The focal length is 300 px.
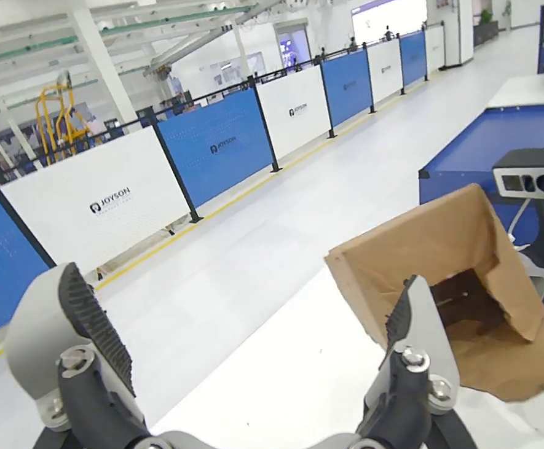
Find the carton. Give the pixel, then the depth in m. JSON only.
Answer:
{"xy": [398, 244], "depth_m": 0.167}

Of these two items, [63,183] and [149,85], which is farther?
[149,85]

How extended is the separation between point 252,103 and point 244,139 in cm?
42.5

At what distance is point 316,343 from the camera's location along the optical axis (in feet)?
1.739

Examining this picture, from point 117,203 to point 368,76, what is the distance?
4403 millimetres

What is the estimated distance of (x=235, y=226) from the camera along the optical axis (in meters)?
2.849

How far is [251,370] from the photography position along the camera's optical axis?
512mm

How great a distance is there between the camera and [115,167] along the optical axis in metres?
2.680

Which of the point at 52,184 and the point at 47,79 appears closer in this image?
the point at 52,184

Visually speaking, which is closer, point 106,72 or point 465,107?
point 106,72

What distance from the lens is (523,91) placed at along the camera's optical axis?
1886 mm

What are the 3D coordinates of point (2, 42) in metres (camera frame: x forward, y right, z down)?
(5.405, -5.077, -3.491)

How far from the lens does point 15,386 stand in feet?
5.266

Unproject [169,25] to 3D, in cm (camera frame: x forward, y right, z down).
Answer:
(629.6, -207.0, -402.8)

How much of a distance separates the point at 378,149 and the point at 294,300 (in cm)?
333.0

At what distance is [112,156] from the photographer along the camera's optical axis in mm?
2652

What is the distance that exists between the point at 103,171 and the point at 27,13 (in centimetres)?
527.3

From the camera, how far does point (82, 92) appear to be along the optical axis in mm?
5514
